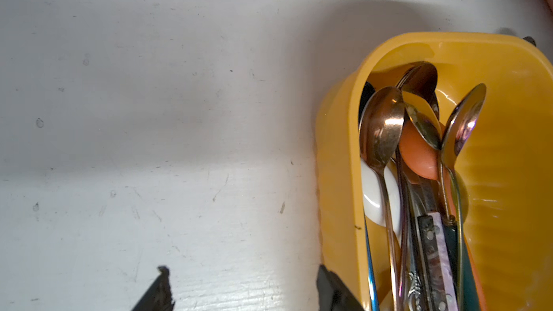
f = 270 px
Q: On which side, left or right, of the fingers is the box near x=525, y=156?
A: right
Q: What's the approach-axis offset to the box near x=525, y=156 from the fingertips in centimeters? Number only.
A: 10.3
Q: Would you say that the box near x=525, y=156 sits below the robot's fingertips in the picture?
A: no
